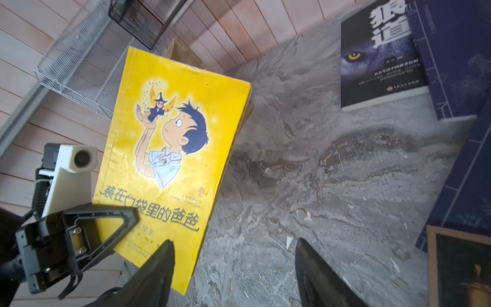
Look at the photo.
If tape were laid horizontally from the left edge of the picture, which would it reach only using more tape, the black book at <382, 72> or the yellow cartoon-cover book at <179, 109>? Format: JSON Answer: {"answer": "the black book"}
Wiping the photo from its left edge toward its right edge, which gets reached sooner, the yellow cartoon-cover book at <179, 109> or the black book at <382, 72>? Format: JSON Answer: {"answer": "the yellow cartoon-cover book"}
